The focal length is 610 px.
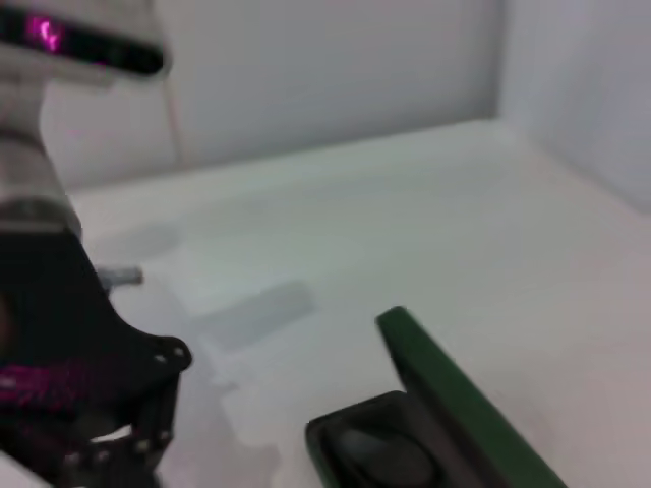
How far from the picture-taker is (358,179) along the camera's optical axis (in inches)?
26.89

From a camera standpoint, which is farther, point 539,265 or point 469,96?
point 469,96

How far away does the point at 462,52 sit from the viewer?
2.442ft

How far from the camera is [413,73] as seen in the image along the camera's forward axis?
74.1 centimetres

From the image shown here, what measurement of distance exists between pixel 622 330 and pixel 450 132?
1.294 feet

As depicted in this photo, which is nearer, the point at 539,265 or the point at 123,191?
the point at 539,265

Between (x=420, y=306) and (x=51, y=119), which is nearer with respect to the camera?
(x=420, y=306)

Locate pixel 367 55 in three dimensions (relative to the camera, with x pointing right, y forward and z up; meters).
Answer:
(0.041, 0.708, 0.219)

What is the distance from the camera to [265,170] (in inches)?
28.24

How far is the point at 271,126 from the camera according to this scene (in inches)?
28.38

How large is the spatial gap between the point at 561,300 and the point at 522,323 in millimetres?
45

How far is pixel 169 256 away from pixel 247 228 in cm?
8.1

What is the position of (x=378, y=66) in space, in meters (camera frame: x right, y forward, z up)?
(0.054, 0.721, 0.210)

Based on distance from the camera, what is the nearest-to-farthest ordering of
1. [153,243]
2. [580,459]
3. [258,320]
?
[580,459] → [258,320] → [153,243]

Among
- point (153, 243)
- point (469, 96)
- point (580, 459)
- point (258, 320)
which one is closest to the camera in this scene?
point (580, 459)

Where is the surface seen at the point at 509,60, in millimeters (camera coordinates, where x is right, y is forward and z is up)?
(209, 734, 220)

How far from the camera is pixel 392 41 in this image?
2.323 ft

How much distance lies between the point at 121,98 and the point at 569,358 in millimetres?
500

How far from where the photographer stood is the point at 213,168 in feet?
2.386

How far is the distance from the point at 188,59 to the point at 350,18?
0.592ft

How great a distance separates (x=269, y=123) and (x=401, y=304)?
32.3 cm

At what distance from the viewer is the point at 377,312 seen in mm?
484

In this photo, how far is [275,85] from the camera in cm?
69.4
